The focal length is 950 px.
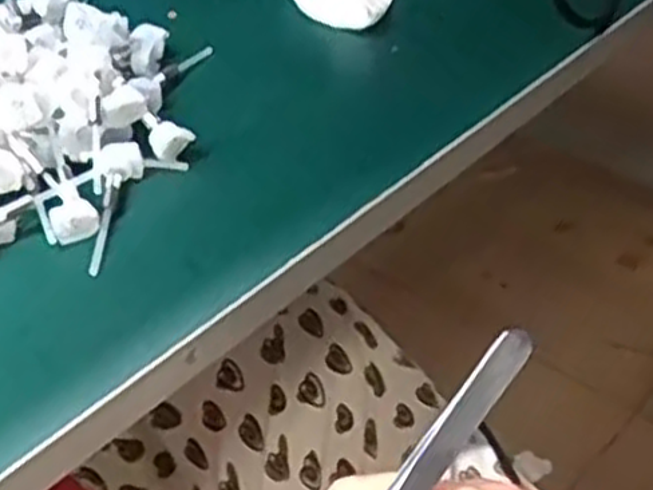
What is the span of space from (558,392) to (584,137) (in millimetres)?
347

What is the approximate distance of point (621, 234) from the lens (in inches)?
53.07

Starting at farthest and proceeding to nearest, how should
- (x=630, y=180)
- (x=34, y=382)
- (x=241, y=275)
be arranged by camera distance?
1. (x=630, y=180)
2. (x=241, y=275)
3. (x=34, y=382)

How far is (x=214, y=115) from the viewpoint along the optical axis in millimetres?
460

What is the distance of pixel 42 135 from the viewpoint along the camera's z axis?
0.410 meters

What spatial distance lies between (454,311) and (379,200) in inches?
37.86

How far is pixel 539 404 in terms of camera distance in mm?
1198

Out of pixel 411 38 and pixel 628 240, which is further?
pixel 628 240

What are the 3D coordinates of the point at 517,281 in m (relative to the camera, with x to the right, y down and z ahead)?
(0.265, 0.052, 1.332)

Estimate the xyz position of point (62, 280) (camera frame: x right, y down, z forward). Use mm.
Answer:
(-103, 14, 364)

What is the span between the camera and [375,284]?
1.383 meters

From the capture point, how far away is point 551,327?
128.3 cm

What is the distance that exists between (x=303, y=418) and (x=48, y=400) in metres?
0.208

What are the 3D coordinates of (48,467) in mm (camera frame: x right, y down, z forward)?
(-93, 74, 310)

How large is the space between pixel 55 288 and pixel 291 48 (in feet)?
0.694

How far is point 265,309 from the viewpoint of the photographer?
14.18 inches

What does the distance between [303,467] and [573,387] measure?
78.1cm

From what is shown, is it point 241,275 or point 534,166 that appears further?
point 534,166

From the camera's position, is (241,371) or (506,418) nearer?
(241,371)

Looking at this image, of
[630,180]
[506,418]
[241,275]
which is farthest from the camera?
[630,180]

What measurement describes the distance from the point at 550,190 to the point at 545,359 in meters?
0.271

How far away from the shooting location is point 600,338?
127.2cm

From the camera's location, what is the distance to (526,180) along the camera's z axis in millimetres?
1397
